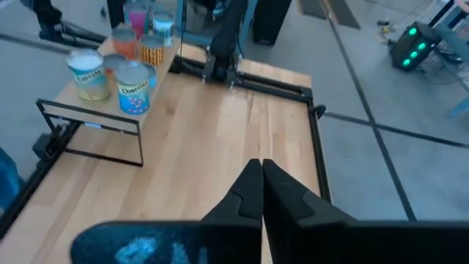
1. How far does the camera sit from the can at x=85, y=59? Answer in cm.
48.5 centimeters
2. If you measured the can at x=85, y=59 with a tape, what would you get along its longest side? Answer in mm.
107 millimeters
